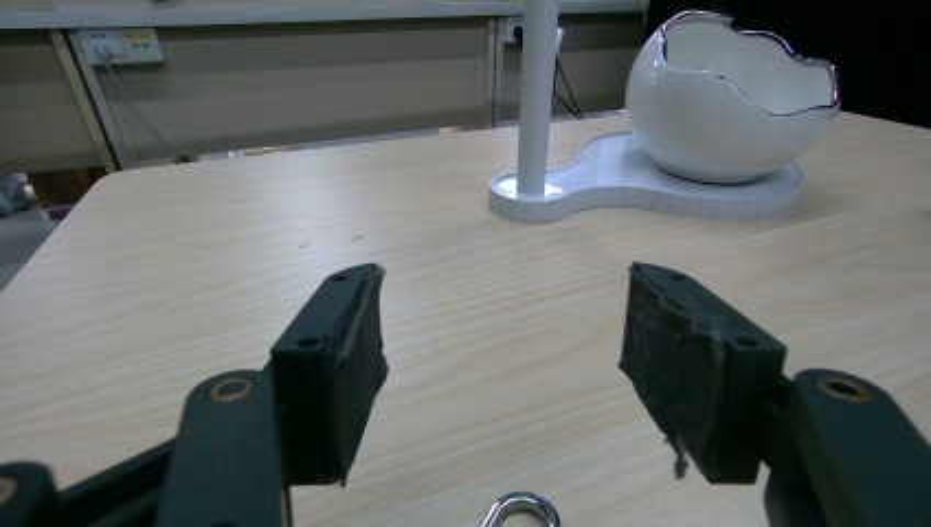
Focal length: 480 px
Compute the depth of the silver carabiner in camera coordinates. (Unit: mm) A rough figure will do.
From the viewpoint of this photo, the silver carabiner is 149 millimetres away.

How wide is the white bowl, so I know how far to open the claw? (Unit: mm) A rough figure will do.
The white bowl is approximately 127 millimetres in width.

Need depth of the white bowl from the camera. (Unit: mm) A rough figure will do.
Judging by eye, the white bowl is 291 millimetres from the camera.

